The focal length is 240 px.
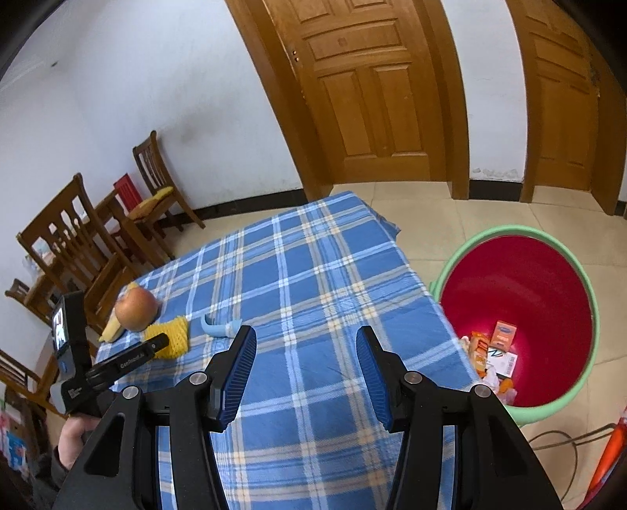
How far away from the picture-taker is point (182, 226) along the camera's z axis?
2.031 meters

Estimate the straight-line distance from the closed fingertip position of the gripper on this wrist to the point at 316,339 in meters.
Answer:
0.105

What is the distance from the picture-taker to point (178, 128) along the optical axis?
51.10 inches

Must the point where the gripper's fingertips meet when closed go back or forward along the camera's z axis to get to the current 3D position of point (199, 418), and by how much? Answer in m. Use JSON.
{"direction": "back", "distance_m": 0.073}

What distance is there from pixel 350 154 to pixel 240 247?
1.273 metres

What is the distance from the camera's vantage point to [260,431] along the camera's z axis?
0.576ft

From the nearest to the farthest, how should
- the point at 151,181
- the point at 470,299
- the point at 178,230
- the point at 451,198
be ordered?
1. the point at 470,299
2. the point at 451,198
3. the point at 151,181
4. the point at 178,230

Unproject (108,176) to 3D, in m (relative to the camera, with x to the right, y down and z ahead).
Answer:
(-2.170, -1.002, 1.826)

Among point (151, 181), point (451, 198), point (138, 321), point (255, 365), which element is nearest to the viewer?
point (255, 365)

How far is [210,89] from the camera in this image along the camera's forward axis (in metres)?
1.047

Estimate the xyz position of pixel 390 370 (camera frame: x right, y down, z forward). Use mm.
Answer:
(31, 38, 82)

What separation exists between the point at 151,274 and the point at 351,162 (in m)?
1.351

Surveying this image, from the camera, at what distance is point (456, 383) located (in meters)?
0.154

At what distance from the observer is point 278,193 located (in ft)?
5.016

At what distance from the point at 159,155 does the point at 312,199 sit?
3.839 ft

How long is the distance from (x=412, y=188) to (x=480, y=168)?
455mm

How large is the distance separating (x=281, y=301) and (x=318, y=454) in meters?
0.174

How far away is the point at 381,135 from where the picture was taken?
4.023 ft

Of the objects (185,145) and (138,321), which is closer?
(138,321)

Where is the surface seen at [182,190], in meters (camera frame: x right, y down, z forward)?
(-1.039, -0.648, 1.743)

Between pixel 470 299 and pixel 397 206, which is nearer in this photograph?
pixel 470 299

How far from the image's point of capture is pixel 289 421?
0.581 feet

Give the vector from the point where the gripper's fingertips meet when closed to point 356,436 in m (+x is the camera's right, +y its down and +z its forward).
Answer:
(0.036, 0.093, 0.024)

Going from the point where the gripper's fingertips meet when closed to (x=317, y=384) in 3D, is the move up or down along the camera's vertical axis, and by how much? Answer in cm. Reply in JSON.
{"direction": "down", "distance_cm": 6.5}

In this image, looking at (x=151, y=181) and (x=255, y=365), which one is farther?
(x=151, y=181)

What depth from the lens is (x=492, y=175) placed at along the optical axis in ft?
3.062

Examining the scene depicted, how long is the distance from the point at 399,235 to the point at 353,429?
1.053 meters
